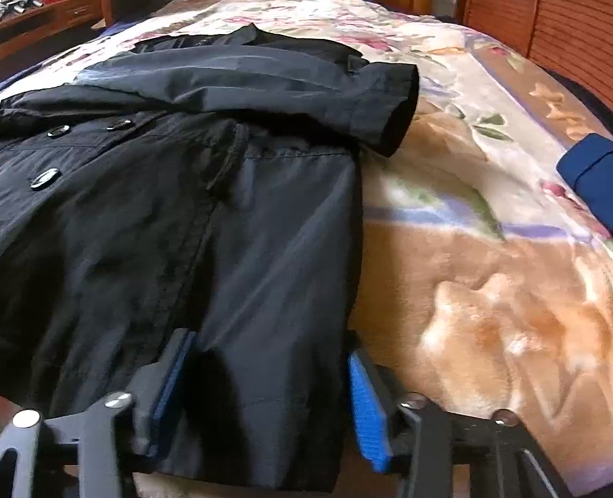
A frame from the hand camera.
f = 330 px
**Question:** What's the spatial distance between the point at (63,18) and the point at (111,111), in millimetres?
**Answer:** It comes to 1654 millimetres.

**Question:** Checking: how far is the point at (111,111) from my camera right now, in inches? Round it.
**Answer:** I'd say 9 inches.

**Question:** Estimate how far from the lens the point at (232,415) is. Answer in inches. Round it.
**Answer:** Close to 4 inches.

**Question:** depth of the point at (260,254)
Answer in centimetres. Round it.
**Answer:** It's 15 centimetres away.

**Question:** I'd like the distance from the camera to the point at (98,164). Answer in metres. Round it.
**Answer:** Maybe 0.16 metres.

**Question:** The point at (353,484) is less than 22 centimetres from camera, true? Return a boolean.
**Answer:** true

